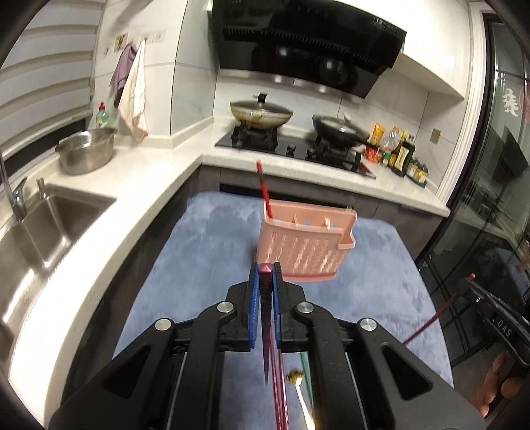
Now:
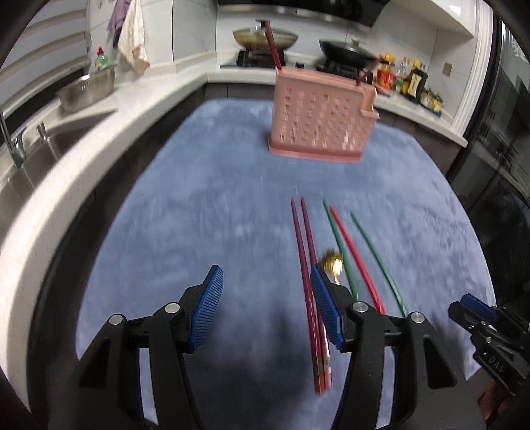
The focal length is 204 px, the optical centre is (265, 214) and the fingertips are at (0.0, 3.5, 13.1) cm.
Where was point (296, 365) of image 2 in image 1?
out of view
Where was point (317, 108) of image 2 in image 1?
[297, 247]
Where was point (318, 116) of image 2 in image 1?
[298, 252]
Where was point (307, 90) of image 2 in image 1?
[290, 234]
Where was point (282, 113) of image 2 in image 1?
[267, 248]
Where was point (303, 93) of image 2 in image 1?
[286, 236]
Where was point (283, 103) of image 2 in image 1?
[269, 241]
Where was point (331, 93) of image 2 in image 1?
[311, 236]
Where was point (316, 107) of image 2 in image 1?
[297, 247]
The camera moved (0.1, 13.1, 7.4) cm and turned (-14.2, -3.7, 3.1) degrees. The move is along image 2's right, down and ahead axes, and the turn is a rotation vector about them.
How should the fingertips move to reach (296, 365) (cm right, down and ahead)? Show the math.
In image 1: out of view, so can't triangulate
Estimated depth: about 15.2 cm
Right of the camera: about 2.9 cm
Down from the camera: about 14.3 cm
Offset = (right, down, depth) - fingertips = (2.9, 14.3, 15.2) - (0.0, 3.5, 13.1) = (2.9, 10.8, 2.1) cm
Between the fingers? no
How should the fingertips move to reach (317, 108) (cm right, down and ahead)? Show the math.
In image 1: (297, 247)
Lens distortion: too large to triangulate
Estimated depth: about 27.8 cm
Right of the camera: about 8.0 cm
Down from the camera: about -16.5 cm
Offset = (right, down, depth) - fingertips = (8.0, -16.5, 27.8) - (0.0, 3.5, 13.1) = (8.0, -20.0, 14.7) cm
Between the fingers? no
